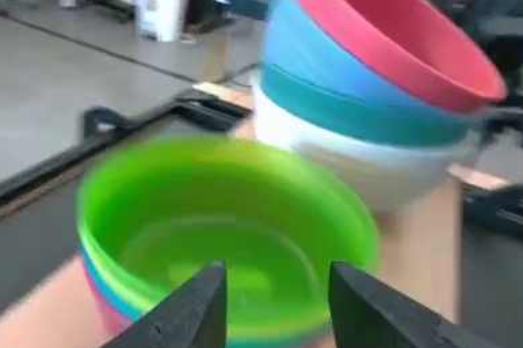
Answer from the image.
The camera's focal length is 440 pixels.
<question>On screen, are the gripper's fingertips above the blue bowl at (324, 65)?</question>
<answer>no</answer>
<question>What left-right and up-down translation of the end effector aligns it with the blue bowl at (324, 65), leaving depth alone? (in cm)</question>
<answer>3.2 to the right and 4.5 up</answer>
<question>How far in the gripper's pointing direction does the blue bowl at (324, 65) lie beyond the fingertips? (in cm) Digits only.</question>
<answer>13.3</answer>
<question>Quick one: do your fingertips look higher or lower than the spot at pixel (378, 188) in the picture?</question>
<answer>lower</answer>
